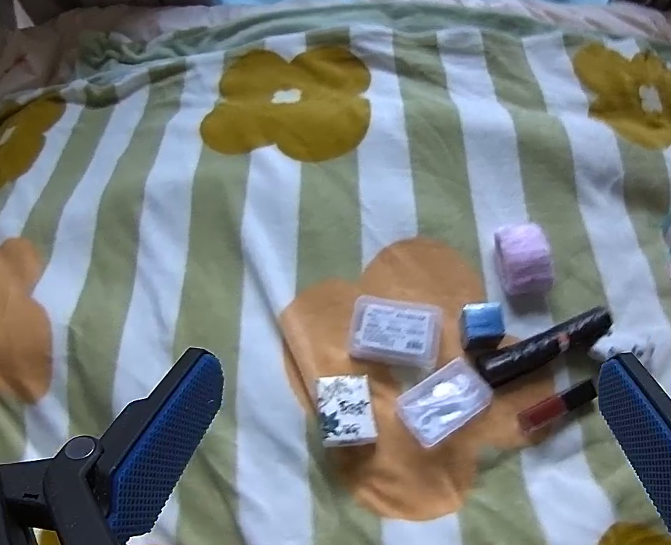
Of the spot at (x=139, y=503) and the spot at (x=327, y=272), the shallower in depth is the spot at (x=139, y=503).
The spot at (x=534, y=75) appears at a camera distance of 0.596 m.
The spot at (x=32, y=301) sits 0.462 m from the camera.
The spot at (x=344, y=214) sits 0.512 m from the camera.
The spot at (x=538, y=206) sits 0.493 m from the camera.
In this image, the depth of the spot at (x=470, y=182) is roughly 0.513 m.
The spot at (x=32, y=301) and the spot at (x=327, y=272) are 0.375 m apart.
